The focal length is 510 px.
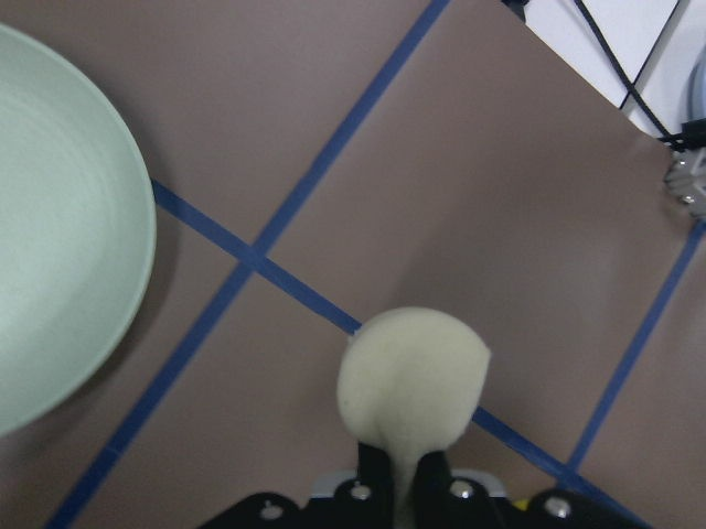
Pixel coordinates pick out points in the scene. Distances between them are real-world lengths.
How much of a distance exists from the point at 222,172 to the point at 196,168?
13 mm

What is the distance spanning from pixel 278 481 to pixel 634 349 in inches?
9.87

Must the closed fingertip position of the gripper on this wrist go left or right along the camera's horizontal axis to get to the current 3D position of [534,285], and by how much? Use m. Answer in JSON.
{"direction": "right", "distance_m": 0.102}

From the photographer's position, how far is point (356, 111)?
0.302m

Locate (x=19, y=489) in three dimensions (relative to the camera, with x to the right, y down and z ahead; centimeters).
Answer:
(-15.8, 10.6, 23.6)

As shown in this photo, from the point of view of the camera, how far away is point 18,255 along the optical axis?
242mm

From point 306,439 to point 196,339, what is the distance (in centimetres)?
8.0

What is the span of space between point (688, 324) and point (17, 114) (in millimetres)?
435

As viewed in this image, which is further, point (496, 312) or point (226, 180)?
point (496, 312)

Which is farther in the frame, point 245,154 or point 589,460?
point 589,460

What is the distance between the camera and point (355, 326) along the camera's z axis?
29.2 cm

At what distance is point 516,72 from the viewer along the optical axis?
338 millimetres

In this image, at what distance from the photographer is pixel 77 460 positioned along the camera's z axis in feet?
0.801

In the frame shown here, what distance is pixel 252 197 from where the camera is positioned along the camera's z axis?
0.280 m

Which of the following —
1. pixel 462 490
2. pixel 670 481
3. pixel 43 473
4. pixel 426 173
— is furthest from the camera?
pixel 670 481

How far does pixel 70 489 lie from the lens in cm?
24.2

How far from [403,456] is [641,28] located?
38.6 centimetres

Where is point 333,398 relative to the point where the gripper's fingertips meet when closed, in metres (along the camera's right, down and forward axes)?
(-0.025, 0.017, 0.124)

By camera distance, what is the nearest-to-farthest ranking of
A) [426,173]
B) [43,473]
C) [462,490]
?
[462,490] → [43,473] → [426,173]

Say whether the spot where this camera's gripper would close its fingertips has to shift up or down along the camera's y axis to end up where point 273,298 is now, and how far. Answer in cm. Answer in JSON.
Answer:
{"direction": "up", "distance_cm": 4.0}

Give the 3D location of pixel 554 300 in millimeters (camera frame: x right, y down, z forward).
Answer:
(128, 24, 332)

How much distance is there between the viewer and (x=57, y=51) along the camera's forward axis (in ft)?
0.844

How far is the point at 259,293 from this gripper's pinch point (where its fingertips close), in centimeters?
14.0

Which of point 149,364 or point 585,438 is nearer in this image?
point 149,364

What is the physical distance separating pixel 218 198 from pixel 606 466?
0.297 m

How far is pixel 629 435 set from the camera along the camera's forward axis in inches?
13.44

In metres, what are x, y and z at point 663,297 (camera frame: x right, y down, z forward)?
(0.216, 0.024, 0.359)
